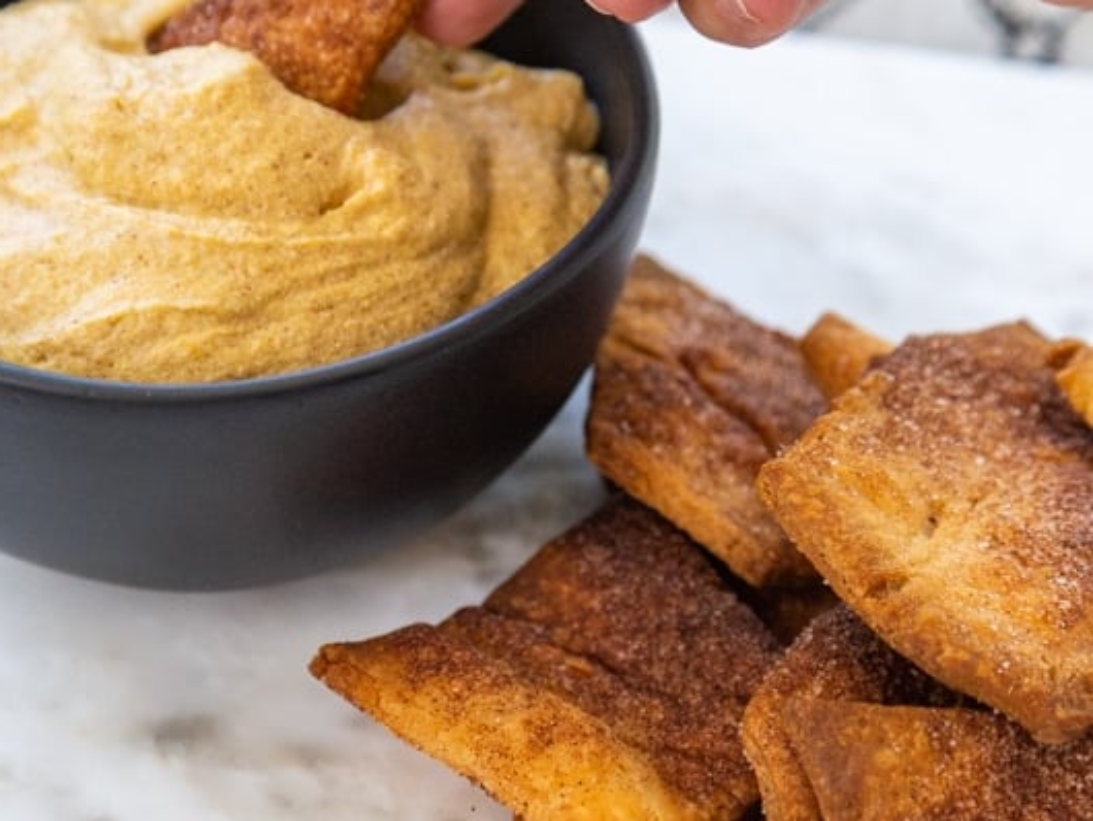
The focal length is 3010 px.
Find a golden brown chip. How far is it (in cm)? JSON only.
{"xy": [584, 694], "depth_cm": 37.9}
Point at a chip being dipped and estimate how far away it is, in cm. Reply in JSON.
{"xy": [314, 9], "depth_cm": 39.6}
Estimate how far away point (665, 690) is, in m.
0.383
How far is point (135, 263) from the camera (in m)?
0.374
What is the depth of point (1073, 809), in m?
0.355
